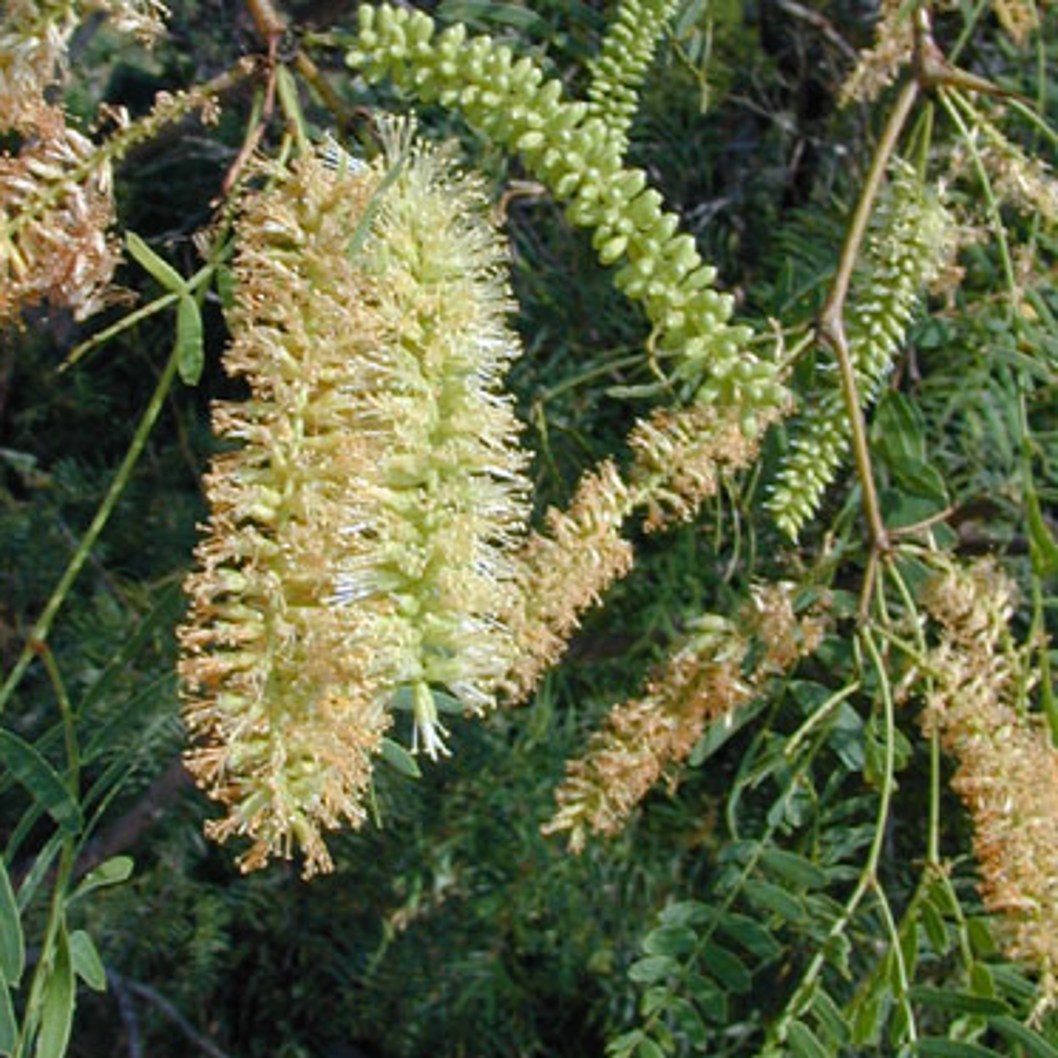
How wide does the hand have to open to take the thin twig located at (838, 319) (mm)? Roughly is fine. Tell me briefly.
Around 3 millimetres across.

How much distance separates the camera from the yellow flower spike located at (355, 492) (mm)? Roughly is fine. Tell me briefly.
The camera is 263 millimetres from the yellow flower spike located at (355, 492).

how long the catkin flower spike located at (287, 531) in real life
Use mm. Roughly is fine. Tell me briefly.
Estimated 75 millimetres.

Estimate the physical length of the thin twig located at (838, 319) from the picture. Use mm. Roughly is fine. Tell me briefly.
74 millimetres end to end.

